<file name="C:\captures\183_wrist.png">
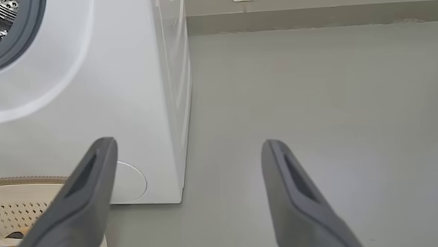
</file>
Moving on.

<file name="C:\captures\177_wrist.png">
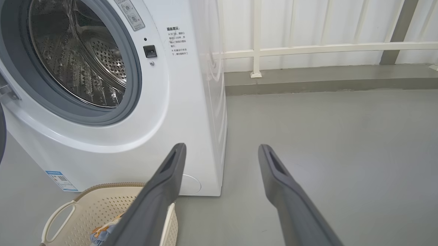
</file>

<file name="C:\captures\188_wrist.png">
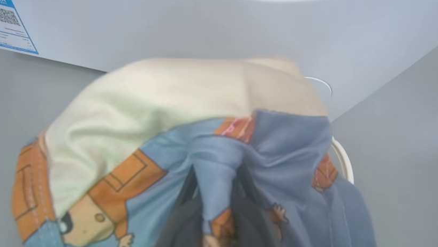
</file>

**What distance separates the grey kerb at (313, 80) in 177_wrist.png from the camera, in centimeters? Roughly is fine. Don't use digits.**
One hundred four centimetres.

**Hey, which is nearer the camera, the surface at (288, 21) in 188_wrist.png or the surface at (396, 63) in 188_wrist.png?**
The surface at (288, 21) in 188_wrist.png.

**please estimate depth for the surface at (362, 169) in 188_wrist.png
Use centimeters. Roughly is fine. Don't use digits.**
Forty-nine centimetres.

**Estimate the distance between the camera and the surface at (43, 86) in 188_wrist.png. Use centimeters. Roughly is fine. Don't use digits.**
Thirty-nine centimetres.

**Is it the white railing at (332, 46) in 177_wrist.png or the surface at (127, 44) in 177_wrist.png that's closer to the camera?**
The surface at (127, 44) in 177_wrist.png.

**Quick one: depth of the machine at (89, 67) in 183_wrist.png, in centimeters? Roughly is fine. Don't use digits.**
Forty-five centimetres.

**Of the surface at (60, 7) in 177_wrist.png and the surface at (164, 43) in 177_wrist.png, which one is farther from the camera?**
The surface at (60, 7) in 177_wrist.png.

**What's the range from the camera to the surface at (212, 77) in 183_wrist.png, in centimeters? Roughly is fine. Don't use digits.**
Ninety-seven centimetres.

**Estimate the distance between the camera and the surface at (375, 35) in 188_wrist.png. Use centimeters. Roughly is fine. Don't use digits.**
Thirty centimetres.

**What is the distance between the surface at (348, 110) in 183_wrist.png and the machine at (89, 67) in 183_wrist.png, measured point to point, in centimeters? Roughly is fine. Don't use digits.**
Fifty-nine centimetres.

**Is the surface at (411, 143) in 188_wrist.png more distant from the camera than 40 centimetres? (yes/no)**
Yes.

